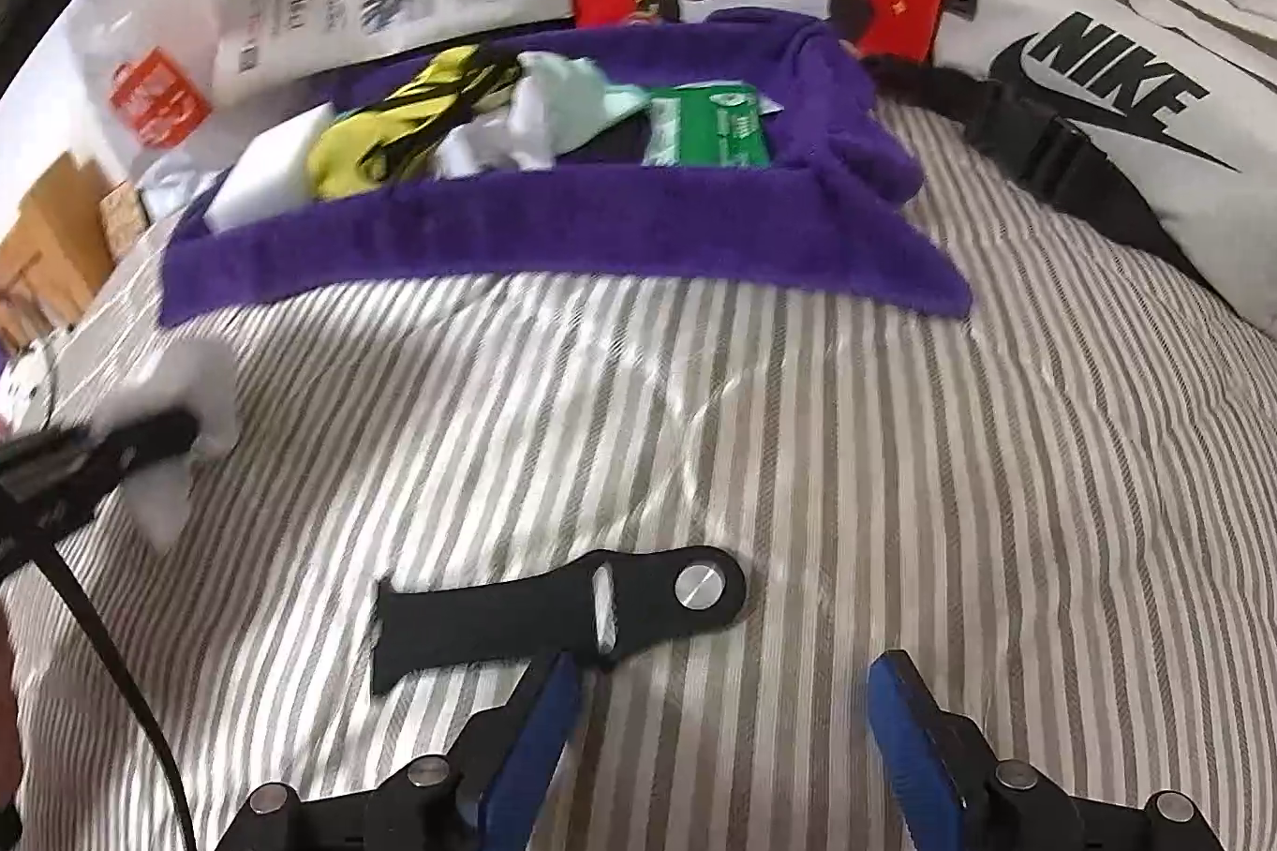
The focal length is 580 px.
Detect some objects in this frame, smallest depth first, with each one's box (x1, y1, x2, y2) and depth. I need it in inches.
black watch strap: [371, 546, 748, 697]; 4.8 in
yellow black cloth: [306, 44, 523, 200]; 6.1 in
purple fabric basket: [161, 10, 971, 326]; 6.2 in
green packet: [644, 82, 770, 168]; 8.6 in

